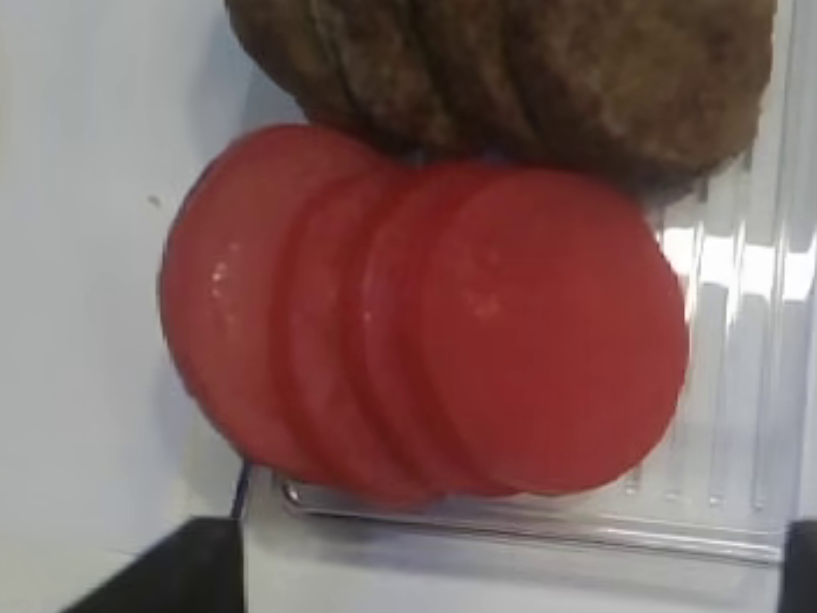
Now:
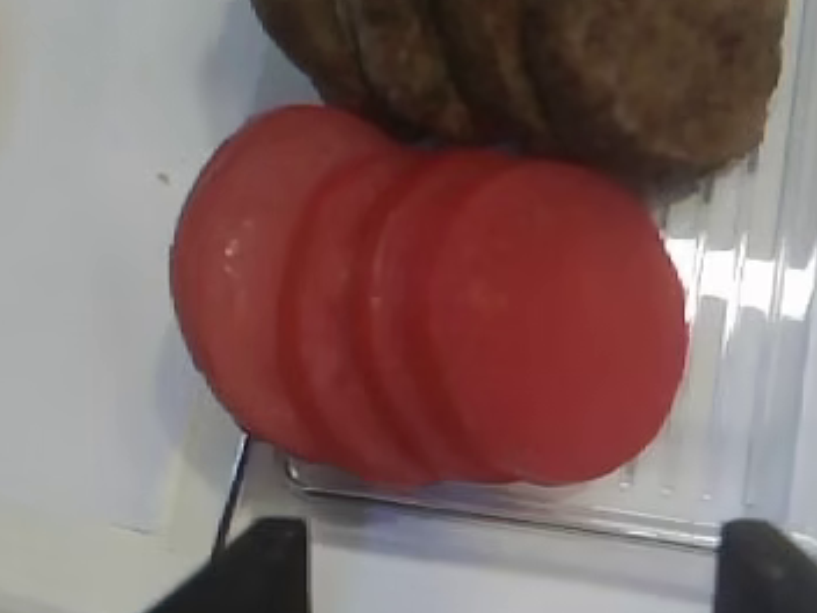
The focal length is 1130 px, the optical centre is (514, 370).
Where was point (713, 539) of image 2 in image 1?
[725, 543]
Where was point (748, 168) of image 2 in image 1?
[743, 165]
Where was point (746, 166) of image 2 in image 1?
[740, 163]
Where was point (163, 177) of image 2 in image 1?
[154, 200]
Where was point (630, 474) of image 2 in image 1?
[635, 480]
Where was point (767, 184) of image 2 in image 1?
[762, 181]
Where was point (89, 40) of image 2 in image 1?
[76, 66]
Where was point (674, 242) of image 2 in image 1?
[670, 244]
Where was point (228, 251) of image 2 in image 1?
[216, 275]
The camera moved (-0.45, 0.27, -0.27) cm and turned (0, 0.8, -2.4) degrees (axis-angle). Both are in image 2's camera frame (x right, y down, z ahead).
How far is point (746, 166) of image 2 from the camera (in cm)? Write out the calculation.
Match in image 1: (740, 163)
Lens distortion: small
Without the rotation = (740, 163) rotated by (0, -0.8, 2.4) degrees = (732, 173)
Disparity in x = 732 − 746 = -14 px
Pixels from centre = 732 − 514 = 218 px
Depth = (focal length × move right − pixels from centre × move ahead) / disparity = (1130 × (-0.45) − 218 × (-0.27)) / (-14) = (-508.5 − (-58.86)) / (-14) = -449.64 / (-14) = 32.1 cm
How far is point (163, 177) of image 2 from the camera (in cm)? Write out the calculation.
Match in image 1: (154, 200)
Lens distortion: small
Without the rotation = (154, 200) rotated by (0, -0.8, 2.4) degrees = (144, 184)
Disparity in x = 144 − 163 = -19 px
Pixels from centre = 144 − 514 = -370 px
Depth = (focal length × move right − pixels from centre × move ahead) / disparity = (1130 × (-0.45) − (-370) × (-0.27)) / (-19) = (-508.5 − 99.9) / (-19) = -608.4 / (-19) = 32.0 cm
